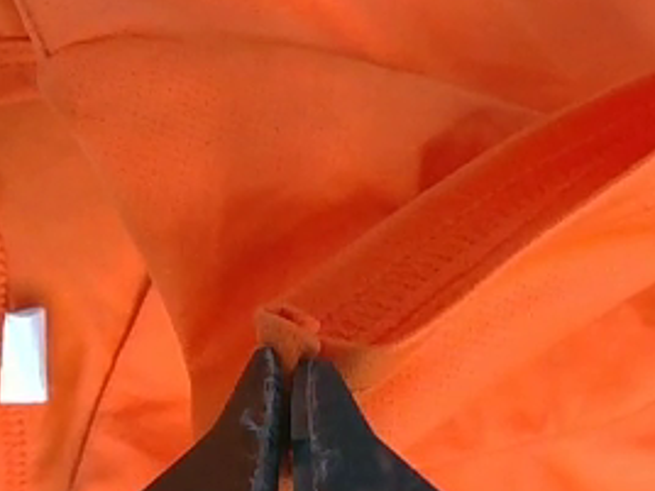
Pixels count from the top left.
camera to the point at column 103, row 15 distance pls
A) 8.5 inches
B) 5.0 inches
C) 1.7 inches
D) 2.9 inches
A
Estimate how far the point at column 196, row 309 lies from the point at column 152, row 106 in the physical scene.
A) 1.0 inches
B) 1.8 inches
B
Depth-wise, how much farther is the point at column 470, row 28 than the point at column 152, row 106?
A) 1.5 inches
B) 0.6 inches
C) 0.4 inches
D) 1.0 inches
A
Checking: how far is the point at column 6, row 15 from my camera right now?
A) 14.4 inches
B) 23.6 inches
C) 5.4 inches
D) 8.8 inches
D
